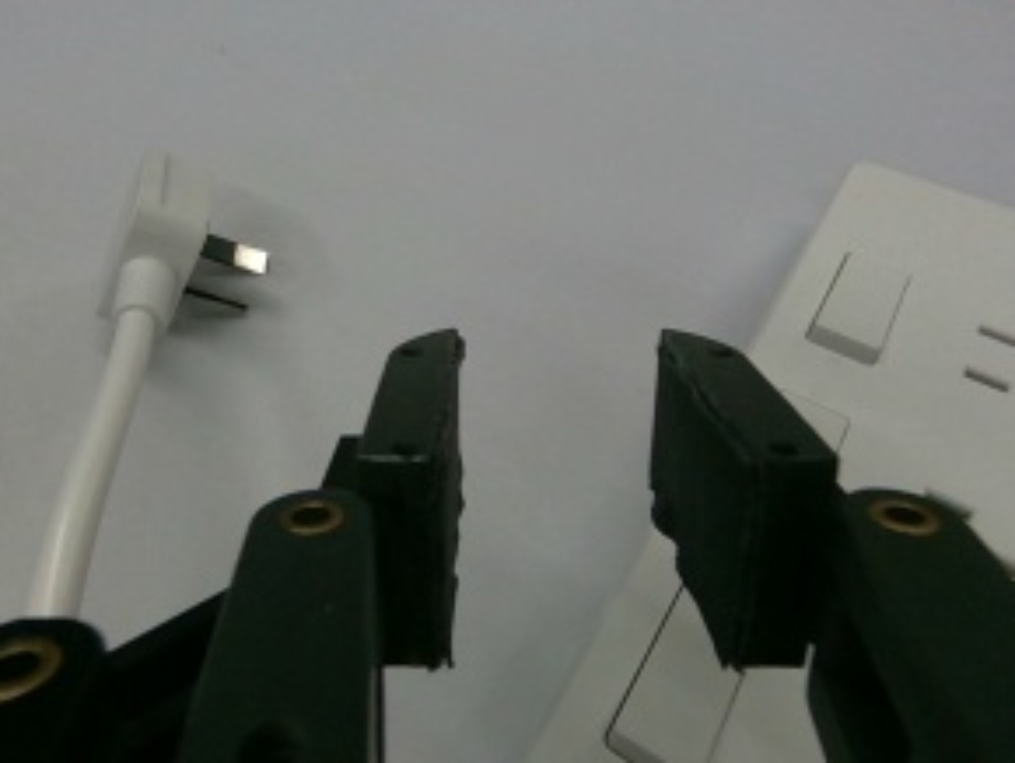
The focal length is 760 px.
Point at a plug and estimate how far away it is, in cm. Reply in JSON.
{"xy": [162, 246], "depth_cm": 16.6}
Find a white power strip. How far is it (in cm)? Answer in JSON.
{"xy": [1002, 351], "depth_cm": 15.0}
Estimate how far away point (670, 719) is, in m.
0.110
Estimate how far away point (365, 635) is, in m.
0.055
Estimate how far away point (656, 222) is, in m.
0.210
